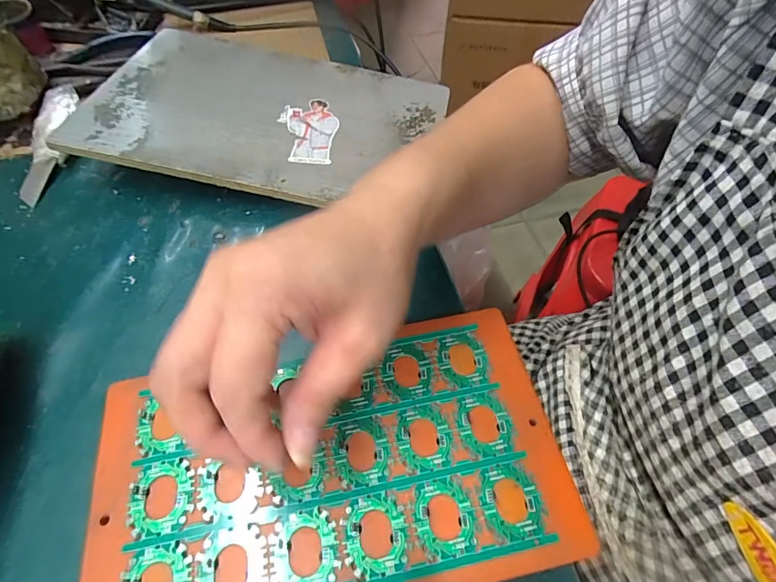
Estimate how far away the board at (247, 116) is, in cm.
38.7
